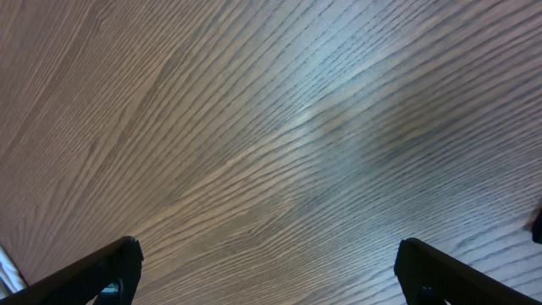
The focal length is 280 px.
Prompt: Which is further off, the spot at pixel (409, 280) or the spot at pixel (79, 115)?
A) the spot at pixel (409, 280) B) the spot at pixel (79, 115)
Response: B)

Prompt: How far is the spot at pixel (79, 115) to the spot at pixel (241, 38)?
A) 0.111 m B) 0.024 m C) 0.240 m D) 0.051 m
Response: C)

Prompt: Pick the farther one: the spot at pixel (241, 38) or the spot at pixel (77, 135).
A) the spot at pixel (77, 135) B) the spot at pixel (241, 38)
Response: A)

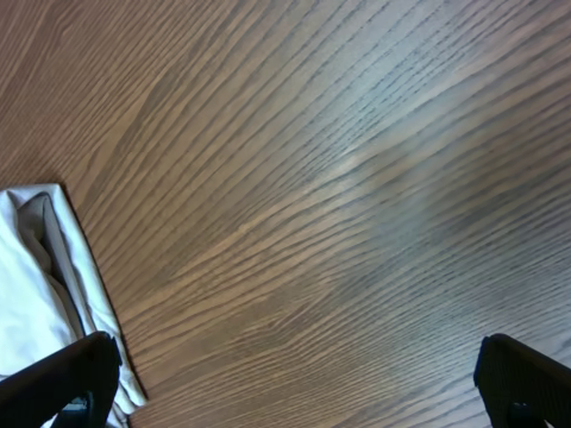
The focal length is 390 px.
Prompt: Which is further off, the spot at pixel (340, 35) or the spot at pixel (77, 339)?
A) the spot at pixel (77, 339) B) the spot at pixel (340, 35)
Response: A)

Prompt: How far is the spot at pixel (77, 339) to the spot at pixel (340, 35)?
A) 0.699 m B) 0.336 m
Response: B)

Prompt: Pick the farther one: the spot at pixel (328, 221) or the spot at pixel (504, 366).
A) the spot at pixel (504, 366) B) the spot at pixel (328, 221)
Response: B)

